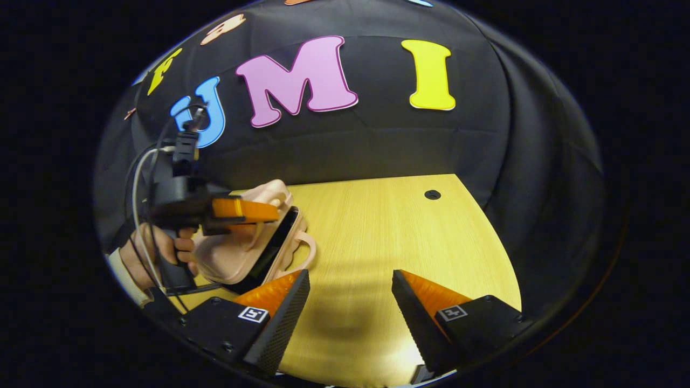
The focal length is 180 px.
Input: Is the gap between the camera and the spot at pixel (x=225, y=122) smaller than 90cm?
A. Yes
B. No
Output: A
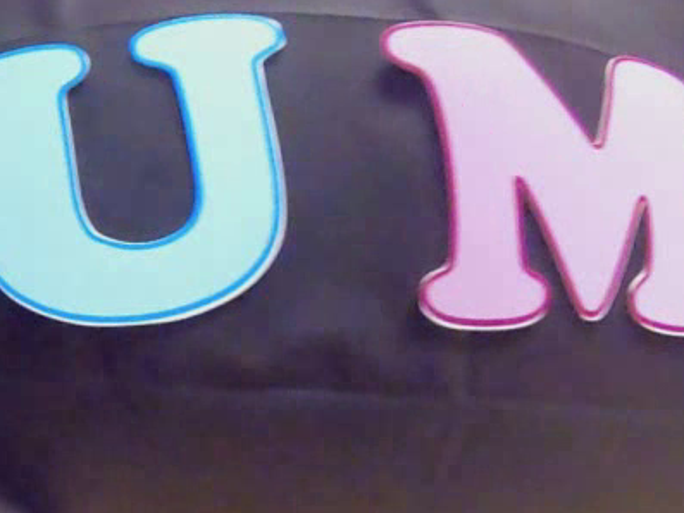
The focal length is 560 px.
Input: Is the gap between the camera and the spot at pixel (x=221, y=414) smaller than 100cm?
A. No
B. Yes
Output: B
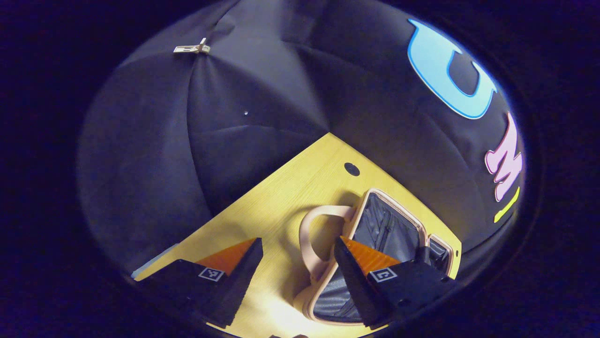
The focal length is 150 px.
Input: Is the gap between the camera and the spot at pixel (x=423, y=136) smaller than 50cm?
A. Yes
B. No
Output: A
